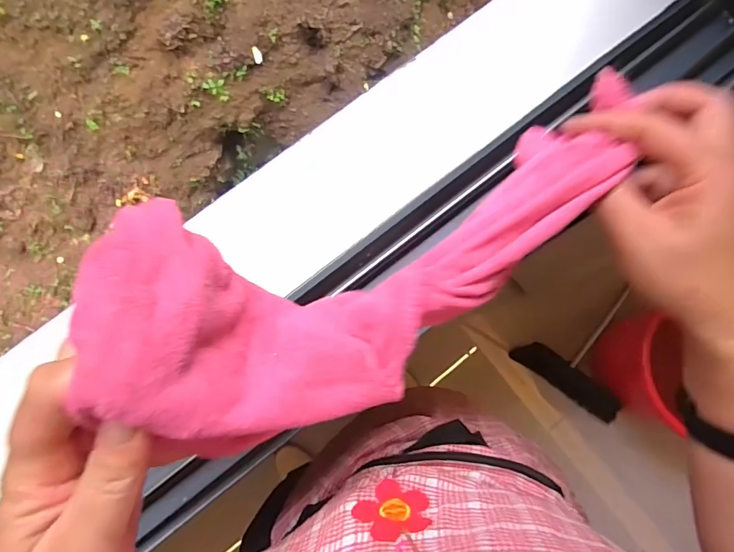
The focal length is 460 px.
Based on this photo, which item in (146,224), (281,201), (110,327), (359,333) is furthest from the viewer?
(281,201)

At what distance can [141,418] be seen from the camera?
168 millimetres

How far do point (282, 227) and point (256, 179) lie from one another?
0.050 m

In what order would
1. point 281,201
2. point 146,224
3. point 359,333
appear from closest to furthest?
1. point 146,224
2. point 359,333
3. point 281,201

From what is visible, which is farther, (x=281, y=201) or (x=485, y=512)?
(x=281, y=201)

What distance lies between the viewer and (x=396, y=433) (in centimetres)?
43.0

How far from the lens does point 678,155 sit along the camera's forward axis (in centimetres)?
26.2

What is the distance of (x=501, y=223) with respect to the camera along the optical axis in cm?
26.8

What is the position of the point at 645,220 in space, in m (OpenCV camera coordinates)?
(0.158, -0.032, 0.271)

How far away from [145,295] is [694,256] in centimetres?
27.4

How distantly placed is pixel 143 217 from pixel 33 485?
0.116m

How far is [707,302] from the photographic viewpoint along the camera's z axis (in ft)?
0.828

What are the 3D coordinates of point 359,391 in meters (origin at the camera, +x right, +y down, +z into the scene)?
(-0.004, 0.058, 0.232)

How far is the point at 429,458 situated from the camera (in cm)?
36.8

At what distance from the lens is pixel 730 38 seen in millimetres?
444

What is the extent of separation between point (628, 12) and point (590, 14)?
3.4 cm

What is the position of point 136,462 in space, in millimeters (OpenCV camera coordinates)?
(-92, 74, 180)

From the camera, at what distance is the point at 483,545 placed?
0.230m

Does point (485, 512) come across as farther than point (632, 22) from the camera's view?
No

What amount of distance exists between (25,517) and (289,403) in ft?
0.358

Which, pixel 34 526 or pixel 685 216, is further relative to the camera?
pixel 685 216

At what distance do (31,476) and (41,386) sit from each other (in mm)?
39

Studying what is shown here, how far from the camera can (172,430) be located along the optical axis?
0.176 m
